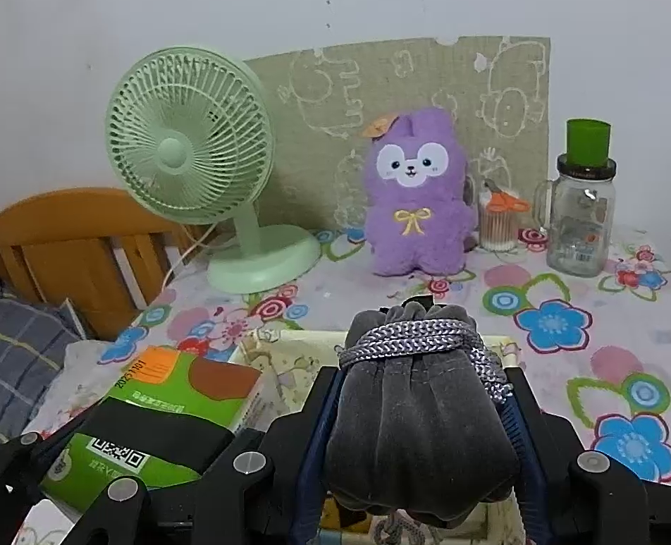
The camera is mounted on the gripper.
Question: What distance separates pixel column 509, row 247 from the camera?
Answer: That's 0.544 m.

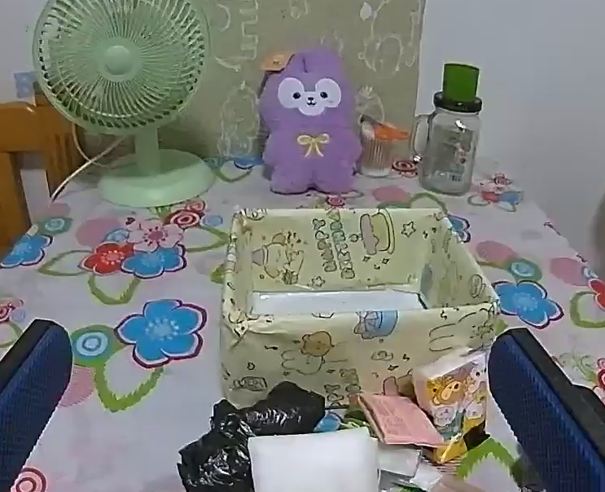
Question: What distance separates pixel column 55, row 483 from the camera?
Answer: That's 0.292 m.

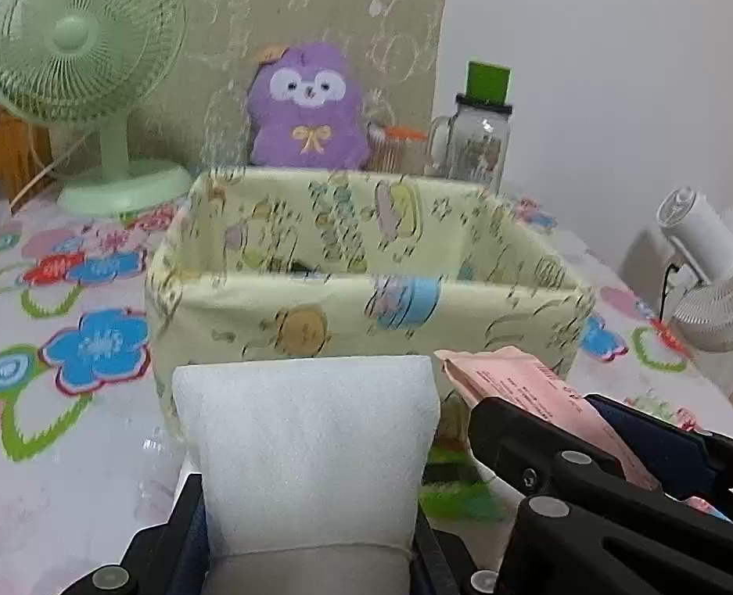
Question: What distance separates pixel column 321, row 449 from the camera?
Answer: That's 0.102 m.

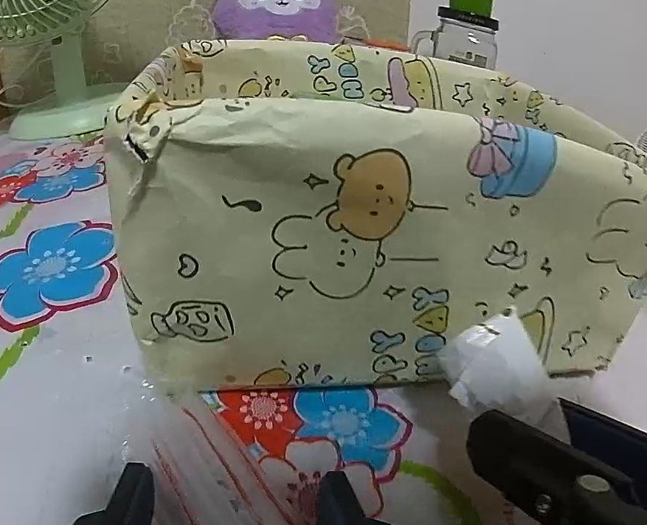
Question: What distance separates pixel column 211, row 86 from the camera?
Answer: That's 0.220 m.

